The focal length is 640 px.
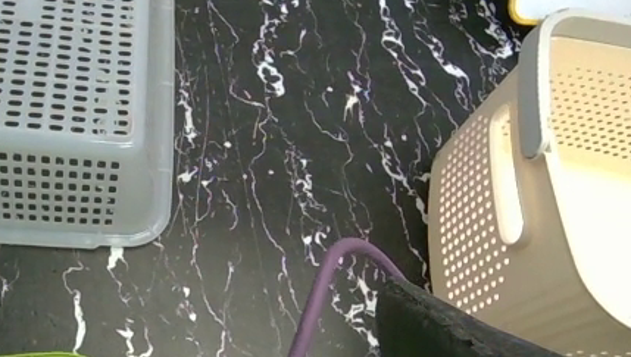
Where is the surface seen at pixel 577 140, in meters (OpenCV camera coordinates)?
(0.251, -0.036, 0.683)

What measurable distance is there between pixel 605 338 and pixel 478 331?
37.4 cm

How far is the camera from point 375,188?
64.1 centimetres

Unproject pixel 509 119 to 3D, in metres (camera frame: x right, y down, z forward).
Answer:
(0.145, -0.045, 0.528)

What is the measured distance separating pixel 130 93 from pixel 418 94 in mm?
349

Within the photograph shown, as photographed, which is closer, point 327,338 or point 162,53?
point 327,338

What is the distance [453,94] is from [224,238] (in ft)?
1.058

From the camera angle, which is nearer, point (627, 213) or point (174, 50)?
point (174, 50)

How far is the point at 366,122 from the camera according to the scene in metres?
0.676

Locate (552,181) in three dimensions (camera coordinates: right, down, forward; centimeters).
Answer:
(15.1, 0.3, 45.3)

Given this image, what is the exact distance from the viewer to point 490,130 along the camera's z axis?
0.540 meters

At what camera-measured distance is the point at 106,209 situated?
1.635 feet

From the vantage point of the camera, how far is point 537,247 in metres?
0.460

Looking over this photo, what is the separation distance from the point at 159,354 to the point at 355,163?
0.892 ft

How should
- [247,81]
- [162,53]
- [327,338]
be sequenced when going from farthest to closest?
[247,81] > [162,53] > [327,338]

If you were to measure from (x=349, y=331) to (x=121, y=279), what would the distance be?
20.1 cm

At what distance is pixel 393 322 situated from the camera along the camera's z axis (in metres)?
0.142

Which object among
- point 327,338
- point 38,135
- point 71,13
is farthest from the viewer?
point 327,338

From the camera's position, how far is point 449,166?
59.3 cm

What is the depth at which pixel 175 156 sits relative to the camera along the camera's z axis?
58.1cm

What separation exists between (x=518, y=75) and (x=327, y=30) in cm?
25.8

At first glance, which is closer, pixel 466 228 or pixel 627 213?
pixel 466 228

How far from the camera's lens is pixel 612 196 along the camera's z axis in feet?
2.375
